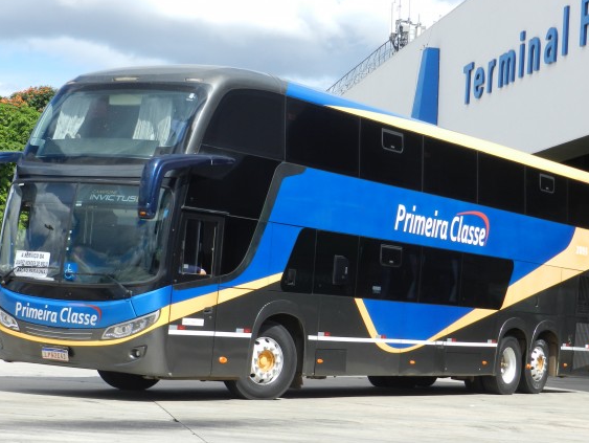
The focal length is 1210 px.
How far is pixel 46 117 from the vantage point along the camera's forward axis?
1442cm

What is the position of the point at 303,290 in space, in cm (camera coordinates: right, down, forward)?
(12, 89, 1554)

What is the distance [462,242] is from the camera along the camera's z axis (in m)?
18.6

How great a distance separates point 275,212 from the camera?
48.9 ft

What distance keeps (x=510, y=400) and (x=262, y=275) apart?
598 centimetres

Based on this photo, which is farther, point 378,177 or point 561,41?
point 561,41

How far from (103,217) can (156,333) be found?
4.73 feet

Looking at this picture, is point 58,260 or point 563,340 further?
point 563,340

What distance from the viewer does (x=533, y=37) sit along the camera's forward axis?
29.0m

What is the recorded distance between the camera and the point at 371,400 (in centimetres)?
1695

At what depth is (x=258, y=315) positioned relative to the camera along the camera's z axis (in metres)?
14.7

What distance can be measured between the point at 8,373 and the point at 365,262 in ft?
20.8

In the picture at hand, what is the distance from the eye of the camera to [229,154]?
14.2m

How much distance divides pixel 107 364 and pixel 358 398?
4960mm

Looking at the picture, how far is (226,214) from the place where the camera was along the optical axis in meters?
14.2

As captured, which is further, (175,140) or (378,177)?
(378,177)

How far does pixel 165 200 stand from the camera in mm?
13565

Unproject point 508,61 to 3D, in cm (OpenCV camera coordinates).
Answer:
(541, -404, 3067)

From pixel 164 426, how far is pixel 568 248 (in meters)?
12.5

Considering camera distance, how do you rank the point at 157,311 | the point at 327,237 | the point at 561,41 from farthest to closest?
the point at 561,41
the point at 327,237
the point at 157,311

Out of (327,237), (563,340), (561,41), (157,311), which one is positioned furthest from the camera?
(561,41)

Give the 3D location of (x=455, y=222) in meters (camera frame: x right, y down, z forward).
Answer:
(2.44, 0.02, 18.40)

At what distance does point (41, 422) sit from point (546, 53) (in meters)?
20.0
